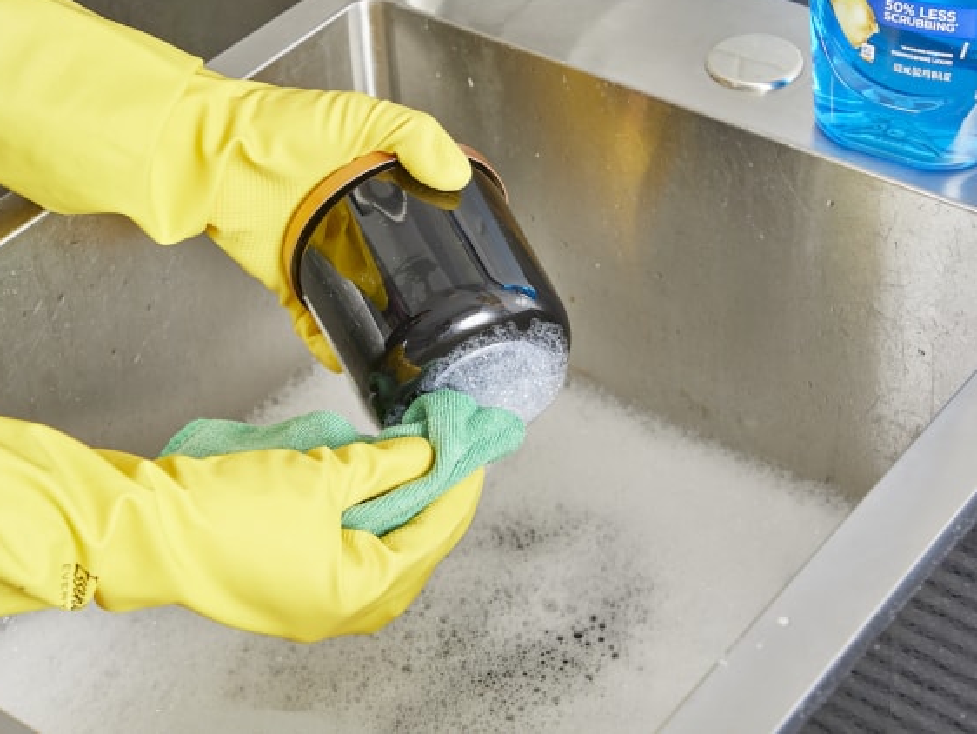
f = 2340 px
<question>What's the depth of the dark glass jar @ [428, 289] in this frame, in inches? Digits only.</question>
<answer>40.4</answer>
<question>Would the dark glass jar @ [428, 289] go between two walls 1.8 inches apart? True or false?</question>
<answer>False.</answer>
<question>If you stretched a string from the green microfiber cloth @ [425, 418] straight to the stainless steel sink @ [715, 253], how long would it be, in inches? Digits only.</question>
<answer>9.0</answer>
